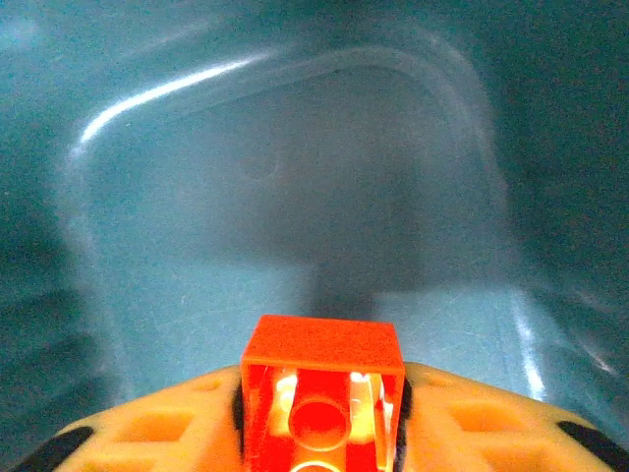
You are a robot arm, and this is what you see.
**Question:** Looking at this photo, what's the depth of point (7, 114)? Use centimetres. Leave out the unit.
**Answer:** 10

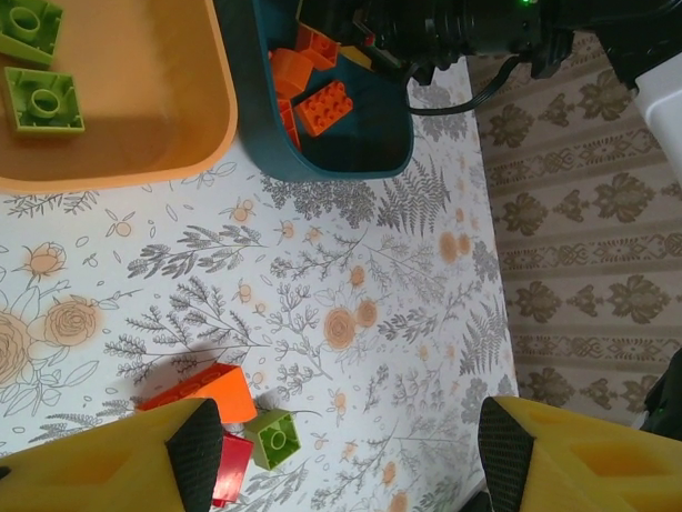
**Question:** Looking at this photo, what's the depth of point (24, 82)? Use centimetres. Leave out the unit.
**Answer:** 23

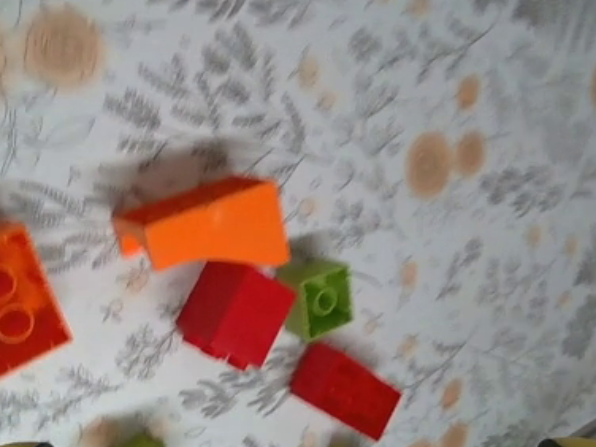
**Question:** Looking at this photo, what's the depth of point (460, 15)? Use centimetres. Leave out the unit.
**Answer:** 37

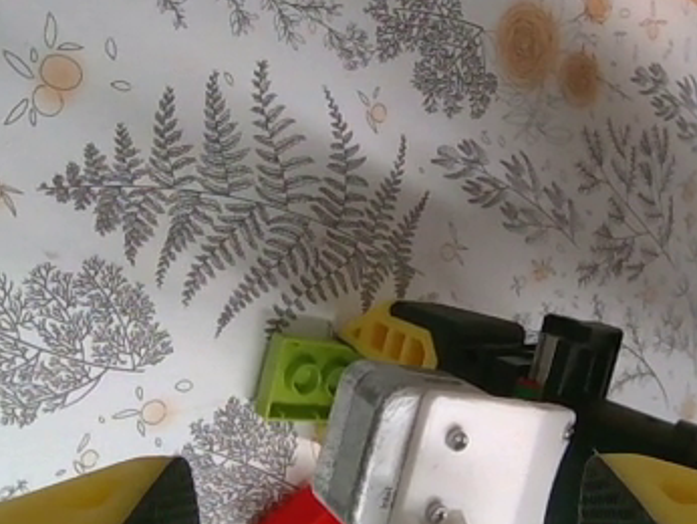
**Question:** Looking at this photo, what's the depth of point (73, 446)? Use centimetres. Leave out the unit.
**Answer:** 27

